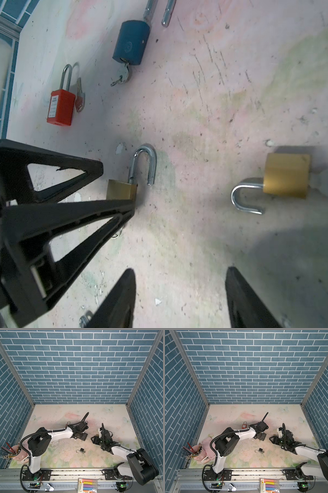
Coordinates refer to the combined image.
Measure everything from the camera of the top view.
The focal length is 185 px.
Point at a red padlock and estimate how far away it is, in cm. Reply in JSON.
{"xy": [61, 106], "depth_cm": 26.6}
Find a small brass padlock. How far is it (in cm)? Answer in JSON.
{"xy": [285, 175], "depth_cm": 9.3}
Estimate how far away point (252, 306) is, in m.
0.067
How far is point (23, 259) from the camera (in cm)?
8.8
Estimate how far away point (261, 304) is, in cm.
6.9
